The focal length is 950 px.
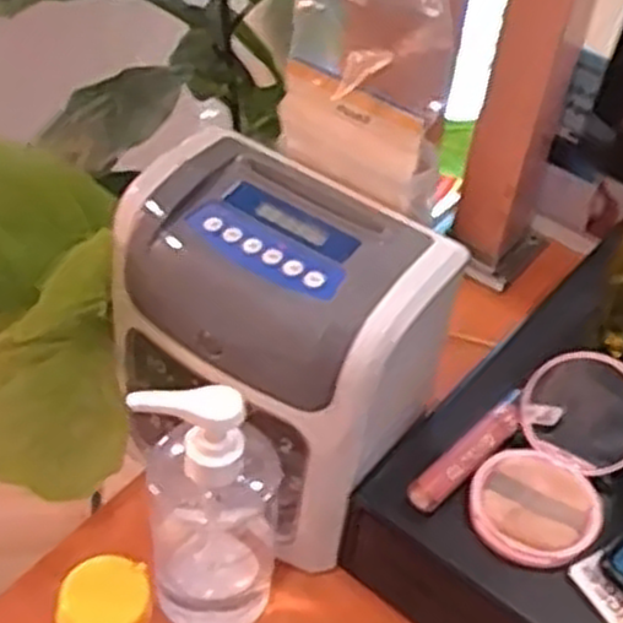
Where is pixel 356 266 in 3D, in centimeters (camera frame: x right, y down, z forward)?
(2.4, -2.3, 50.4)

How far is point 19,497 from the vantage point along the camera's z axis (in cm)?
169.7

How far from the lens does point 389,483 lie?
547 mm

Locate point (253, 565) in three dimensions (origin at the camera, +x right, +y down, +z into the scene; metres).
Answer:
(-0.034, 0.149, 0.549)

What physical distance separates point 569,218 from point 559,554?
388 millimetres

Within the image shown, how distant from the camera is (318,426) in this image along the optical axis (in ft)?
1.657

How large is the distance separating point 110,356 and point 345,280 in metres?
0.162

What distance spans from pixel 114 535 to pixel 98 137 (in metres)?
0.328

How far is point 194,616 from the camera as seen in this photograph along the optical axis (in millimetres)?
570

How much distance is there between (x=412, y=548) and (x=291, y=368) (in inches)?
5.42

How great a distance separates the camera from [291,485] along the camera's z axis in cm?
55.9

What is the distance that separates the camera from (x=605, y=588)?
50.0cm

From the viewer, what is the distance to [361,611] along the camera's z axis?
59.2 cm

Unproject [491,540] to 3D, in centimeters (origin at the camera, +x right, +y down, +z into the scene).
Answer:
(9.8, 12.6, 51.5)

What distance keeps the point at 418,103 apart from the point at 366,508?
0.228 m

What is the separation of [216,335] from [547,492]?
0.207m

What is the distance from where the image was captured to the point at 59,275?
0.526 metres

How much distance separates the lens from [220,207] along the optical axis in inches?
20.87
